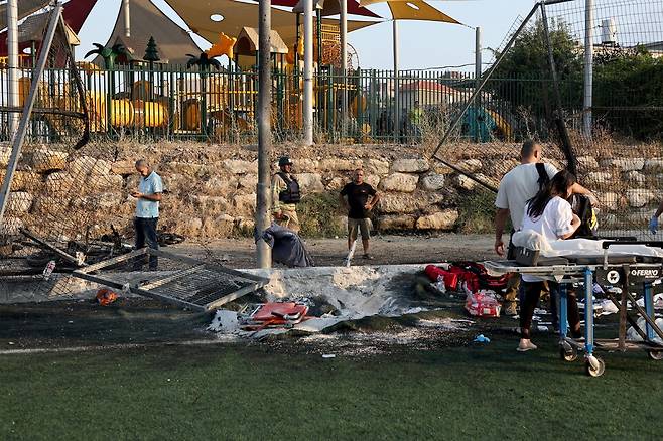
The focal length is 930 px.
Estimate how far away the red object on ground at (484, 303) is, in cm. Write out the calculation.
Edge pixels: (464, 304), (500, 304)
Actual size ~ 35.4 cm
Size in pixels = 500 - 464 = 36 px
Distance = focal length * actual size / size in pixels = 930 * 35.4 / 36 = 914.5 cm
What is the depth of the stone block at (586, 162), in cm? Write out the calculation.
Edge pixels: (578, 163), (597, 163)
Actual size ~ 34.0 cm
Size in pixels = 597 - 578 = 19 px
Distance = focal length * actual size / size in pixels = 930 * 34.0 / 19 = 1664.2 cm
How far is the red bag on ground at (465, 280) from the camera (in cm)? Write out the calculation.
Edge pixels: (449, 266), (477, 290)
Actual size ~ 40.0 cm
Size in pixels = sqrt((477 - 449)**2 + (290 - 266)**2) = 37 px
Distance = focal length * actual size / size in pixels = 930 * 40.0 / 37 = 1005.4 cm
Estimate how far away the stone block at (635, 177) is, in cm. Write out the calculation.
Edge pixels: (623, 174), (645, 180)
Actual size ~ 39.0 cm
Size in pixels = sqrt((645 - 623)**2 + (180 - 174)**2) = 23 px
Distance = focal length * actual size / size in pixels = 930 * 39.0 / 23 = 1577.0 cm
